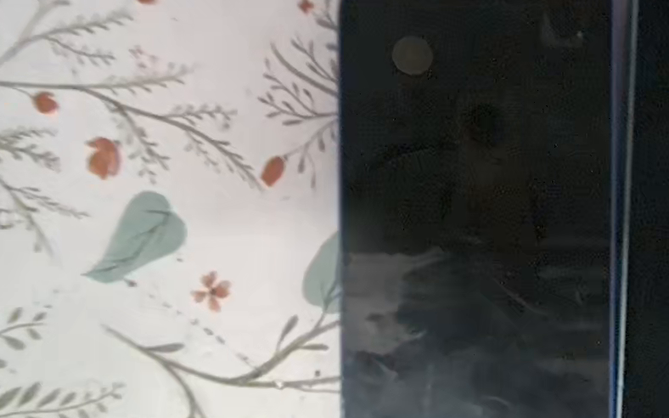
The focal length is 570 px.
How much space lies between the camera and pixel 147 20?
0.572 ft

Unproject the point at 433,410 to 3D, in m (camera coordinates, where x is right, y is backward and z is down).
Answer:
(0.028, -0.158, 0.050)

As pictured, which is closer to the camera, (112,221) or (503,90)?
(503,90)

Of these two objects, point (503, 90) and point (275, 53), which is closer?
point (503, 90)

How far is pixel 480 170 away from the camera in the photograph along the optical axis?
0.482 feet

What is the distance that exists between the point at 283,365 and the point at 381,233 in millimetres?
49

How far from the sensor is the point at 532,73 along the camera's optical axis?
0.460ft

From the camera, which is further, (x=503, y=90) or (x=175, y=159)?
(x=175, y=159)

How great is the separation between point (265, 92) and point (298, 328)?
6.5cm

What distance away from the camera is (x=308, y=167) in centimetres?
16.7

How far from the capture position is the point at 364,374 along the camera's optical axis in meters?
0.16

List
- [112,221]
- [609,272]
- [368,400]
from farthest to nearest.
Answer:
[112,221], [368,400], [609,272]

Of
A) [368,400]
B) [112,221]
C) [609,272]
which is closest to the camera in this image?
[609,272]

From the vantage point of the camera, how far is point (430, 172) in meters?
0.15

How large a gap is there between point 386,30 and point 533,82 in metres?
0.04

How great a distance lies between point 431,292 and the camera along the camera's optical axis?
0.15 m

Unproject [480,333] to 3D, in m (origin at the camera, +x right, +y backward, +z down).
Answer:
(0.040, -0.152, 0.030)

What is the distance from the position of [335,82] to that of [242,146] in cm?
3.3

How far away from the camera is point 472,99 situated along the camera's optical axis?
0.476 feet

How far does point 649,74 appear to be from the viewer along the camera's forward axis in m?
0.14

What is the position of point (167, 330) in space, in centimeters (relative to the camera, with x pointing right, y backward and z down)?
(-4.8, -18.2, 3.3)

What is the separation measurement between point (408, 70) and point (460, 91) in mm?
15

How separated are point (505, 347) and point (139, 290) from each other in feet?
0.36
